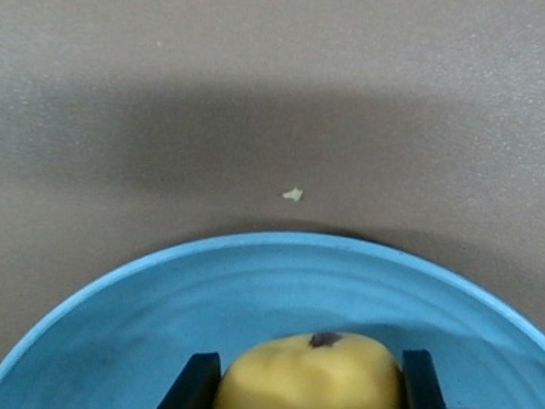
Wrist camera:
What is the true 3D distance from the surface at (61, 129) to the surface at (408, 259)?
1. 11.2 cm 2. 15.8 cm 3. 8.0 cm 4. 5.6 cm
1
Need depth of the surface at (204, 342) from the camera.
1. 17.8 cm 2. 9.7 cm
1
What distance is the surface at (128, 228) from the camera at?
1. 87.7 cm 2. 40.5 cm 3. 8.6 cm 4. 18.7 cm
4
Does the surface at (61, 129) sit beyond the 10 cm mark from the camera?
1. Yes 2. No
1
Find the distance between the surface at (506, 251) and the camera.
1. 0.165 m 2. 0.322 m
1
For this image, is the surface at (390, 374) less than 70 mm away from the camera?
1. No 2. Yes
1
